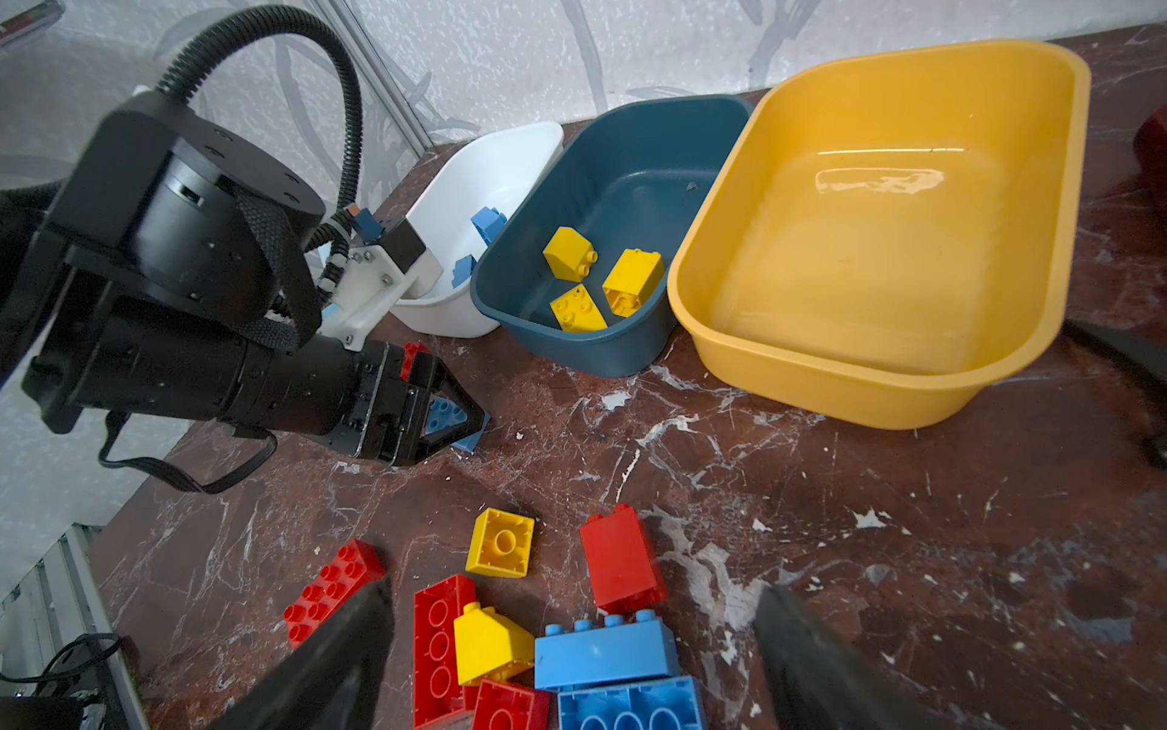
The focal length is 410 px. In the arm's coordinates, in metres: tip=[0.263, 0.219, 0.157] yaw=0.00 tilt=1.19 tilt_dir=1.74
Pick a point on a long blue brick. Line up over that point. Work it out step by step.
Long blue brick: at (622, 652)
Going straight down, the gripper lands at: (671, 659)
Error right in the picture: about -0.021 m
Error up in the picture: about 0.003 m
Picture right, in the arm's axes = (cos(yaw), sin(yaw)) = (cos(0.00), sin(0.00)) = (1.000, 0.000)
Picture up, in the arm's axes = (-sin(yaw), cos(yaw)) = (0.000, 1.000)
Move = error right * picture right + error up * picture up = -0.021 * (1.000, 0.000) + 0.003 * (0.000, 1.000) = (-0.021, 0.003) m
Target = tip + move = (0.263, 0.219) + (-0.021, 0.003) = (0.242, 0.222) m
Length of the move = sqrt((-0.021)^2 + 0.003^2) = 0.021 m
Lined up before the move (within 0.02 m)? 0.021 >= 0.02, so no
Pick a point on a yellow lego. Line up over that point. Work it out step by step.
Yellow lego: at (629, 285)
Going straight down, the gripper lands at: (671, 659)
Error right in the picture: about 0.008 m, after correcting for the viewing angle (in raw pixels, the point is left of the landing spot)
Error up in the picture: about 0.215 m
Picture right, in the arm's axes = (cos(yaw), sin(yaw)) = (cos(0.00), sin(0.00)) = (1.000, 0.000)
Picture up, in the arm's axes = (-sin(yaw), cos(yaw)) = (0.000, 1.000)
Move = error right * picture right + error up * picture up = 0.008 * (1.000, 0.000) + 0.215 * (0.000, 1.000) = (0.008, 0.215) m
Target = tip + move = (0.263, 0.219) + (0.008, 0.215) = (0.271, 0.434) m
Length of the move = sqrt(0.008^2 + 0.215^2) = 0.215 m
Lined up before the move (within 0.02 m)? 0.215 >= 0.02, so no
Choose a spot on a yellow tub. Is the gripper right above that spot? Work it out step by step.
Yellow tub: at (869, 275)
Going straight down, the gripper lands at: (671, 659)
Error right in the picture: about 0.158 m
Error up in the picture: about 0.191 m
Picture right, in the arm's axes = (cos(yaw), sin(yaw)) = (cos(0.00), sin(0.00)) = (1.000, 0.000)
Picture up, in the arm's axes = (-sin(yaw), cos(yaw)) = (0.000, 1.000)
Move = error right * picture right + error up * picture up = 0.158 * (1.000, 0.000) + 0.191 * (0.000, 1.000) = (0.158, 0.191) m
Target = tip + move = (0.263, 0.219) + (0.158, 0.191) = (0.421, 0.410) m
Length of the move = sqrt(0.158^2 + 0.191^2) = 0.248 m
Lined up (within 0.02 m)? 0.248 >= 0.02, so no
